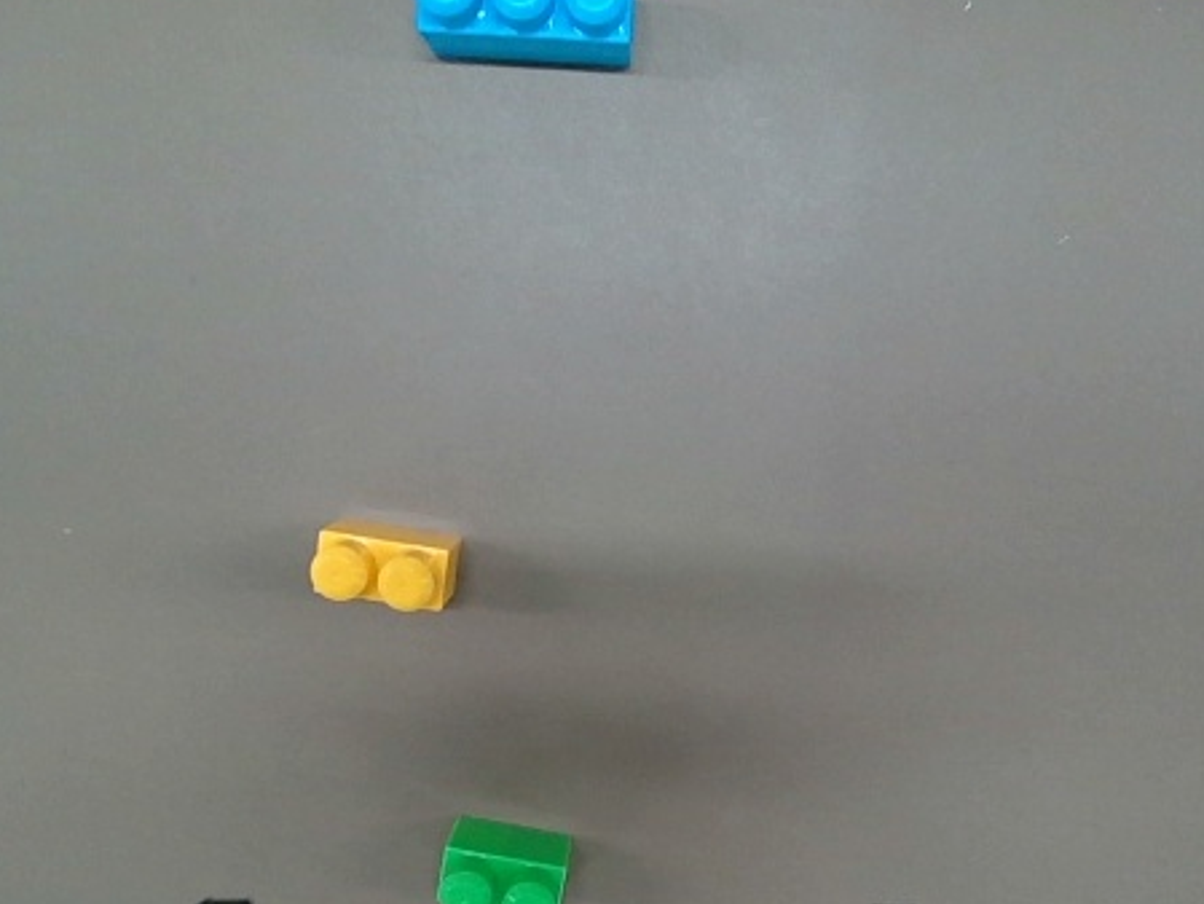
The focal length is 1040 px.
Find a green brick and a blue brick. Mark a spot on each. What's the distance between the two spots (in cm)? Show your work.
Green brick: pixel (502, 870), depth ≈ 52.5 cm
Blue brick: pixel (521, 6), depth ≈ 43.7 cm
Difference across the image ≈ 39.4 cm
Depth difference = 52.5 − 43.7 = 8.8 cm
Total distance = √(difference across the image² + depth difference²) = √(39.4² + 8.8²) = 40.4 cm
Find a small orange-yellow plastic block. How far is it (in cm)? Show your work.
Location: (395, 564)
Edges: (316, 555), (453, 576)
Size in pixels = √((453 − 316)² + (576 − 555)²) = 139 px
True size ≈ 6.4 cm
Distance = focal length × true size ÷ size in pixels = 1040 × 6.4 ÷ 139 = 47.9 cm
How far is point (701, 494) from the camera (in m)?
0.53
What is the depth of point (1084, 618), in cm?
54.1
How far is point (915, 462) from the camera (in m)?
0.53
